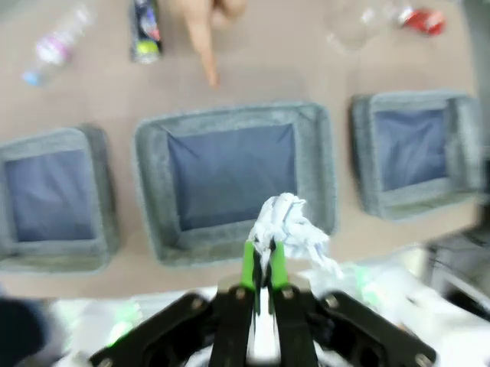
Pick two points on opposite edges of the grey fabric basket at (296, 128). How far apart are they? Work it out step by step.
Physical size ~ 28.5 cm
Edges: (139, 194), (334, 171)
Size in pixels = sqrt((334 - 139)**2 + (194 - 171)**2) = 196 px
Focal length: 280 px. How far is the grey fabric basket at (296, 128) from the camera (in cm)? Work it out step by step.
Distance = focal length * physical size / size in pixels = 280 * 28.5 / 196 = 40.7 cm
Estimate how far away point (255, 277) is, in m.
0.124
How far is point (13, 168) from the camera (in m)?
0.384
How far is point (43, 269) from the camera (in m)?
0.359
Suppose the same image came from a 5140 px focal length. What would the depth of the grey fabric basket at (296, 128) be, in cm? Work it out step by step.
Distance = focal length * physical size / size in pixels = 5140 * 28.5 / 196 = 747.4 cm
